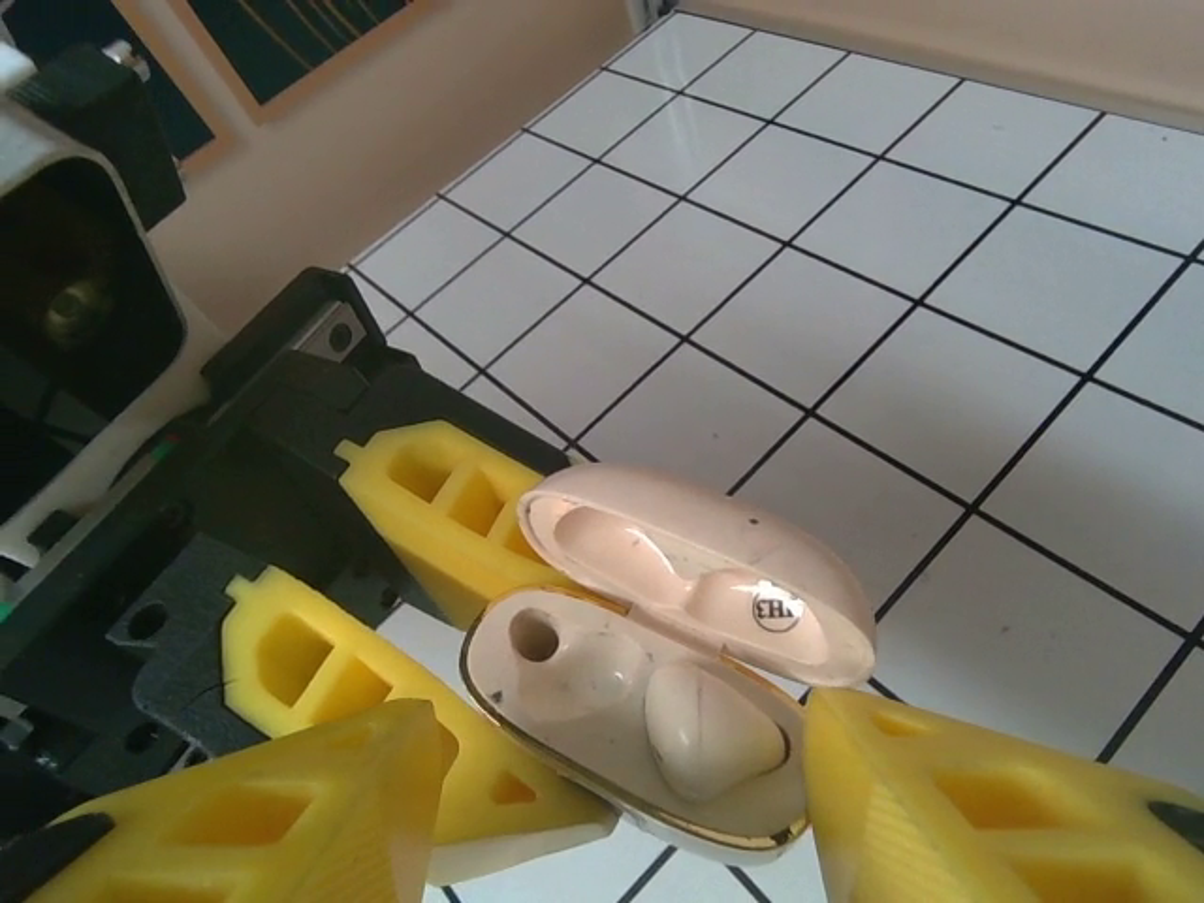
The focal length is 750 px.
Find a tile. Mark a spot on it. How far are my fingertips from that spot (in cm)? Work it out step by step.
Where the fingertips would meet: pixel (617, 733), depth ~ 9.3 cm
Tile: pixel (947, 399), depth ~ 40.0 cm
Forward = object depth - fingertip depth = 40.0 - 9.3 = 30.7 cm
Right of the fingertips ~ 18.5 cm
Down from the fingertips ~ -6.7 cm
Total distance = sqrt(forward**2 + right**2 + down**2) = sqrt(30.7**2 + 18.5**2 + (-6.7)**2) = 36.5 cm
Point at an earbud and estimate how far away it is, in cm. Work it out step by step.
Pixel: (712, 738)
Edges: (679, 665), (736, 783)
Size in pixels = sqrt((736 - 679)**2 + (783 - 665)**2) = 131 px
True size ~ 1.6 cm
Distance from the camera = focal length * true size / size in pixels = 750 * 1.6 / 131 = 9.2 cm
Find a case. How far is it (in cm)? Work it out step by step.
Pixel: (708, 584)
Edges: (605, 796), (732, 498)
Size in pixels = sqrt((732 - 605)**2 + (796 - 498)**2) = 324 px
True size ~ 4.2 cm
Distance from the camera = focal length * true size / size in pixels = 750 * 4.2 / 324 = 9.7 cm
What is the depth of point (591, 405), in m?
0.468
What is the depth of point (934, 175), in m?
0.495
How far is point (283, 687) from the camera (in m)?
0.107
